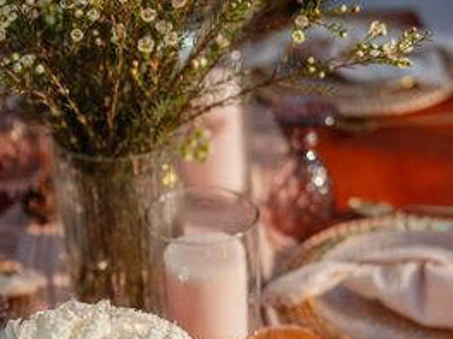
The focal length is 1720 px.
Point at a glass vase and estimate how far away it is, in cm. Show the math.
Location: (109, 221)
Edges: (107, 298), (111, 159)
Apparent size = √((111 − 107)² + (298 − 159)²) = 139 px
Real size ≈ 13.3 cm
Depth = focal length × real size / apparent size = 1720 × 13.3 / 139 = 164.6 cm
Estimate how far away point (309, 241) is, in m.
1.83
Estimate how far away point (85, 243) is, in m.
1.65
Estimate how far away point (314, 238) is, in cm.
183.3
